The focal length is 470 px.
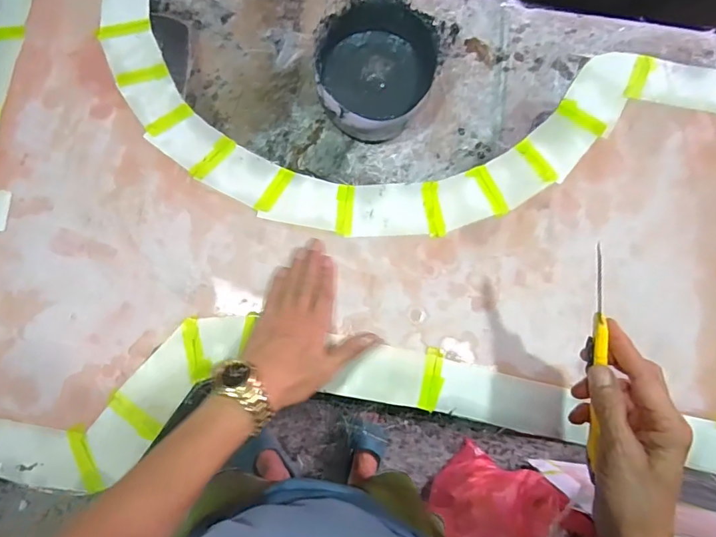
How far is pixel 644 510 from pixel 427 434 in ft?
3.438

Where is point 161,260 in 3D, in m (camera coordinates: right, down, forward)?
(-0.214, -0.008, 0.498)

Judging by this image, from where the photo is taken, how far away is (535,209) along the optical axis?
1.721ft

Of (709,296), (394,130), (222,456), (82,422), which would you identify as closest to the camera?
(222,456)

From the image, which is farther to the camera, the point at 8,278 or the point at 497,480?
the point at 497,480

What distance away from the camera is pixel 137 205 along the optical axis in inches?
19.92

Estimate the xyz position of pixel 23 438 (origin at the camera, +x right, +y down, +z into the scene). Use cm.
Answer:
(-34.1, 17.2, 45.8)

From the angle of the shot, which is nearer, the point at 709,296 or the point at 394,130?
the point at 709,296

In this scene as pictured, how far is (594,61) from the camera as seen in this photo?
568mm

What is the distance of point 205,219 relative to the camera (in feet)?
1.676

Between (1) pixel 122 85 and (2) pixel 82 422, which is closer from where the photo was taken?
(2) pixel 82 422

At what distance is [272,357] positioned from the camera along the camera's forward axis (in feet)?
1.373

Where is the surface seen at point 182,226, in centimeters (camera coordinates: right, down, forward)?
(-19.4, -4.6, 50.7)

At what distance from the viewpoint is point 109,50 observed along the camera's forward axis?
0.550m

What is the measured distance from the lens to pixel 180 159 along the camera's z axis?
20.60 inches

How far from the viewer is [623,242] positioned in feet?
1.717

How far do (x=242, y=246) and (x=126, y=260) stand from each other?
0.125 meters

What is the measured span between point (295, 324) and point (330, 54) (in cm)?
45.6

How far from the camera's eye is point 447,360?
0.492m

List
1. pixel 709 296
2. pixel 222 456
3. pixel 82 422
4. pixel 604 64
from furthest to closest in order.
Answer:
1. pixel 604 64
2. pixel 709 296
3. pixel 82 422
4. pixel 222 456

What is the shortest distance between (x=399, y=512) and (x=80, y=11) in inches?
30.49

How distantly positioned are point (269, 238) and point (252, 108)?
0.329 metres

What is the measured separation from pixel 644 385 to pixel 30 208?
0.611 meters
